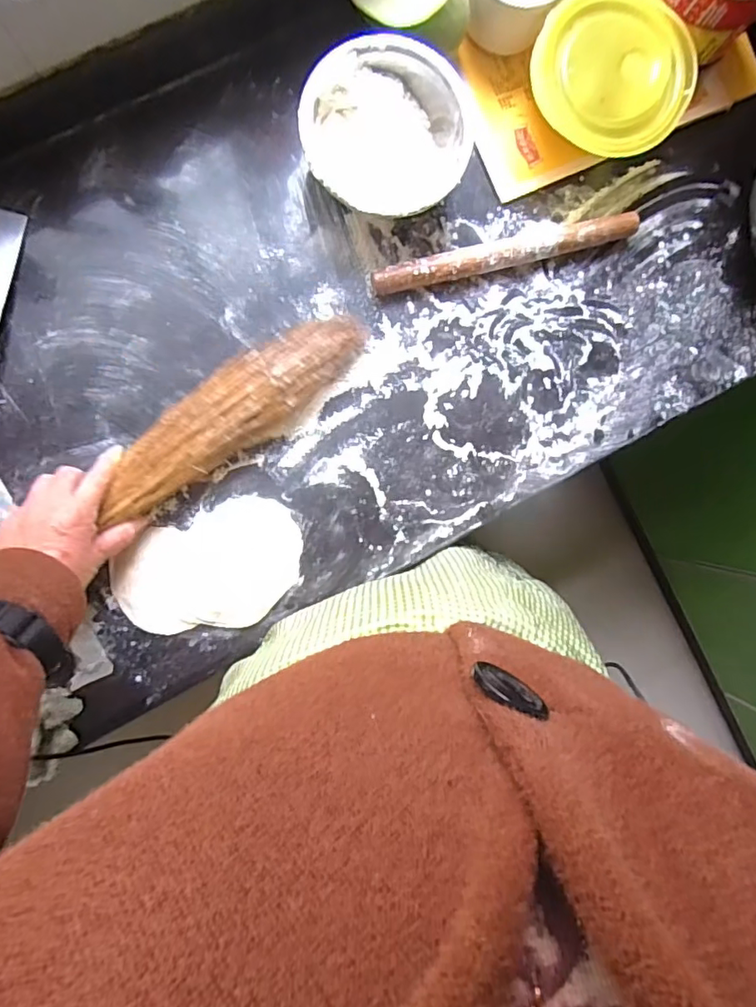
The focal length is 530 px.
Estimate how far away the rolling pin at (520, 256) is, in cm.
54.3
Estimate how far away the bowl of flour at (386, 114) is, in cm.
50.6
